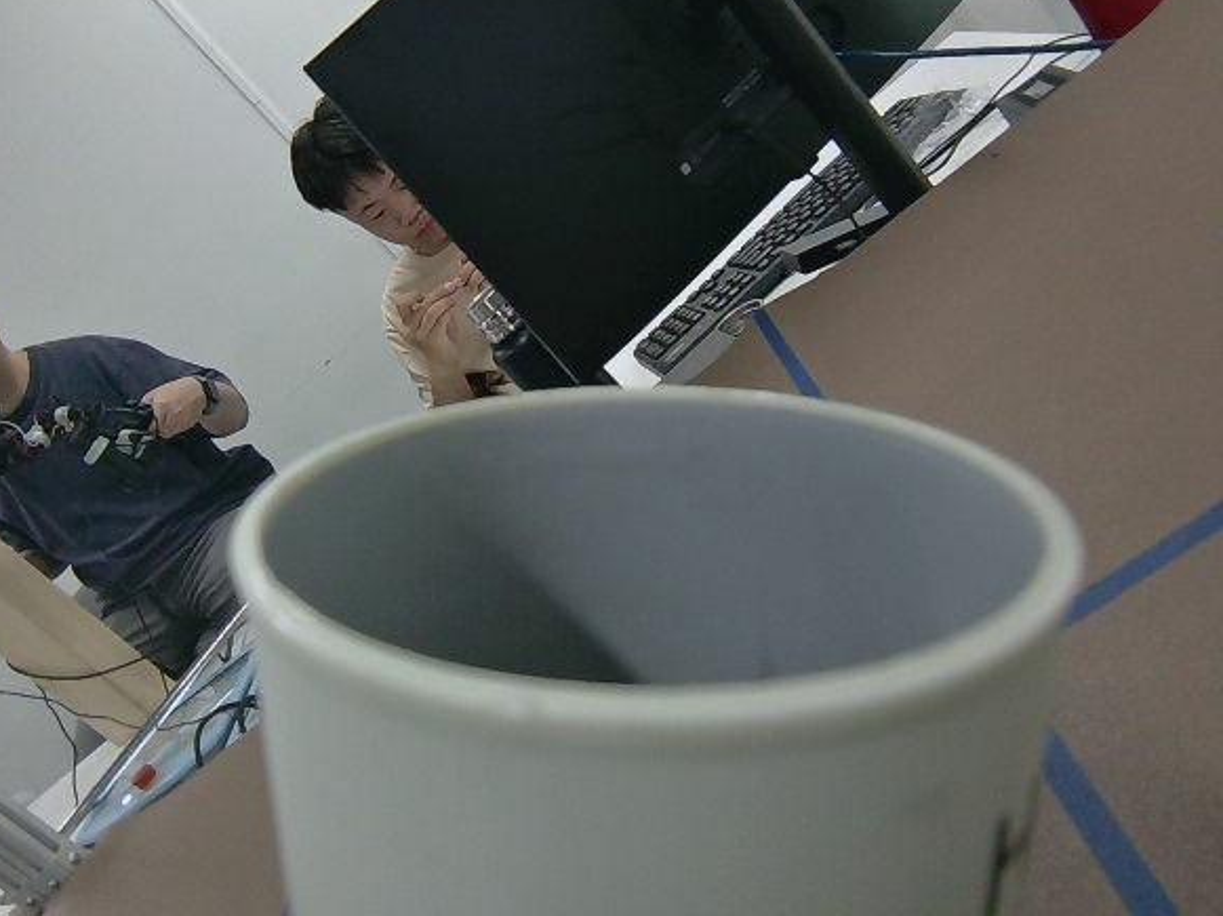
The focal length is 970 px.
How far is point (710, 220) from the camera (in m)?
0.788
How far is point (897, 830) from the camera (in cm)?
7.5
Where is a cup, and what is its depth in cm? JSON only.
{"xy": [607, 651], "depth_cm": 14.6}
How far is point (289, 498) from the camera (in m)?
0.110
